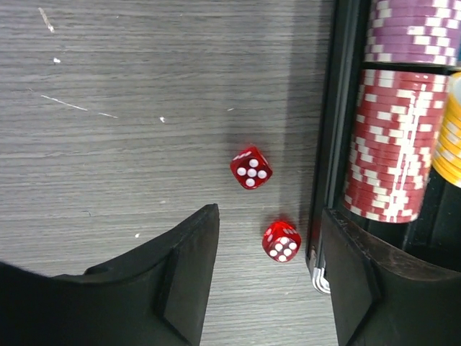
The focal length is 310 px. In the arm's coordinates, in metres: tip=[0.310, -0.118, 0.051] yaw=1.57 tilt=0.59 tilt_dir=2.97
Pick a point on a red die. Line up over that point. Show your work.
Red die: pixel (252, 171)
Where the gripper would land: (261, 186)
Gap right in the picture ~ -0.006 m
Gap up in the picture ~ 0.012 m
Picture right, in the arm's axes = (cos(yaw), sin(yaw)) = (cos(1.57), sin(1.57)) = (0.001, 1.000)
Picture up, in the arm's axes = (-sin(yaw), cos(yaw)) = (-1.000, 0.001)
Move = gap right * picture right + gap up * picture up = -0.006 * (0.001, 1.000) + 0.012 * (-1.000, 0.001) = (-0.012, -0.006) m
New position = tip + move = (0.310, -0.118) + (-0.012, -0.006) = (0.298, -0.124) m
Distance to move = sqrt((-0.012)**2 + (-0.006)**2) = 0.013 m
Already lined up (within 0.02 m)? 0.013 < 0.02, so yes
